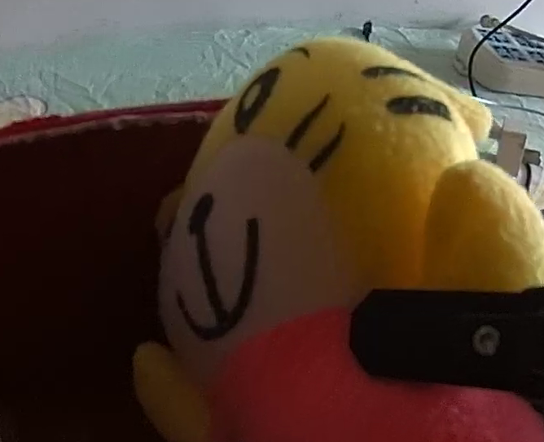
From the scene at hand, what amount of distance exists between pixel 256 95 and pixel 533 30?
0.677 meters

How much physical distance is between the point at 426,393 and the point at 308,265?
3.8 centimetres

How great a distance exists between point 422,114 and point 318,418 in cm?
6.9

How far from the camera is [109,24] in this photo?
544mm

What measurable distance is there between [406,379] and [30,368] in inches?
6.95

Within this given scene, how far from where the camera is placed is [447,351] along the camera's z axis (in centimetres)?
10.0

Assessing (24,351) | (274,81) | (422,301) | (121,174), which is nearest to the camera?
(422,301)

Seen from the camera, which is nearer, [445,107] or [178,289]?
[445,107]

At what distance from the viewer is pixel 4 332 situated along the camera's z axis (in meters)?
0.216

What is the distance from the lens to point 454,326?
0.098 meters

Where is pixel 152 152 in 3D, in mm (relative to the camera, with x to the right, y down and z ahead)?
(-40, -23, 198)

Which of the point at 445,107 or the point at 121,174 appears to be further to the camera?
the point at 121,174

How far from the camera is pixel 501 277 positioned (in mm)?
110

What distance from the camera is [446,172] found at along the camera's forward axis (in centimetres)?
12.2

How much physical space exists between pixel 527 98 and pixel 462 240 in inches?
19.43

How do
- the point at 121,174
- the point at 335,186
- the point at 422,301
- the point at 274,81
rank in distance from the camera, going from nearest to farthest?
1. the point at 422,301
2. the point at 335,186
3. the point at 274,81
4. the point at 121,174

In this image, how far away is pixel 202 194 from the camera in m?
0.156

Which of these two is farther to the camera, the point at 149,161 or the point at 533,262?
the point at 149,161

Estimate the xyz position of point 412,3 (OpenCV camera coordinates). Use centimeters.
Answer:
(14.5, -24.4, 63.2)

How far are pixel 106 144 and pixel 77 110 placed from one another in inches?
10.94

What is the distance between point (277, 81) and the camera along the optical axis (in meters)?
0.148

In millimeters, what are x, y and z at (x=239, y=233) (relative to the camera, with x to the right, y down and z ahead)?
(-8, 3, 144)

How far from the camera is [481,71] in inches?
21.57
